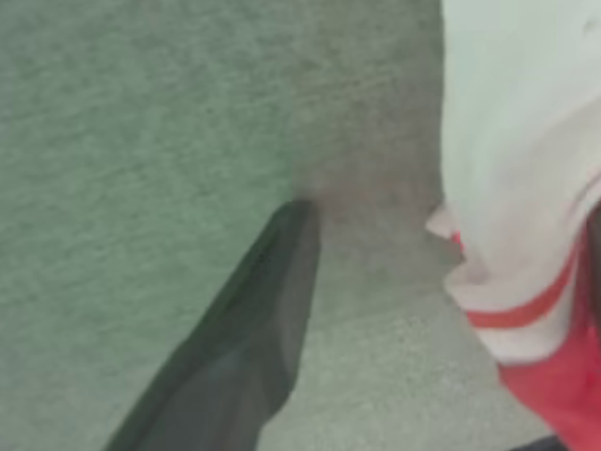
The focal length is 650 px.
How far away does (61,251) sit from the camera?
0.384 ft

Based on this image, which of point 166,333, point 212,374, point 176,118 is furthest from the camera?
point 166,333

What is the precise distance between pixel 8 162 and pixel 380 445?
105 millimetres

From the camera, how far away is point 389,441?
16.3 centimetres

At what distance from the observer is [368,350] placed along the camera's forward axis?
13.9 cm

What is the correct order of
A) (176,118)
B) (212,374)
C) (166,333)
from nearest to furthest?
1. (212,374)
2. (176,118)
3. (166,333)

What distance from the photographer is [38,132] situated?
0.334ft

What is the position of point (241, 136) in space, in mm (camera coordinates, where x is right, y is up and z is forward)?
(-9, 14, 103)

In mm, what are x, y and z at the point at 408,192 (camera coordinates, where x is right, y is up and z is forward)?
(18, 5, 110)

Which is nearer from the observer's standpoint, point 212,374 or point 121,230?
point 212,374

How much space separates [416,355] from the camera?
0.141 m

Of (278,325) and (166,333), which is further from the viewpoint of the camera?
(166,333)

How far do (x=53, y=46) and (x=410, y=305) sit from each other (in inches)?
3.02

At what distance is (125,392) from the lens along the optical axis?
143 millimetres

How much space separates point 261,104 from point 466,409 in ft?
0.309

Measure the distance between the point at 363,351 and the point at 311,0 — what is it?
0.077 meters

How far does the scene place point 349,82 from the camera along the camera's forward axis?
9.7 centimetres

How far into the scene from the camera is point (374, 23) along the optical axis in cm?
9.0

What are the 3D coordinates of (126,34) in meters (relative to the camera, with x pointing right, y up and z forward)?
(-0.023, 0.026, 0.092)

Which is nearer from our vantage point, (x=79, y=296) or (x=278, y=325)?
(x=278, y=325)

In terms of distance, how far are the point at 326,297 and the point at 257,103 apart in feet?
0.143

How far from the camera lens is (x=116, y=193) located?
0.110 m

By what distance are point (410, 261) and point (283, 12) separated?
5.3 cm
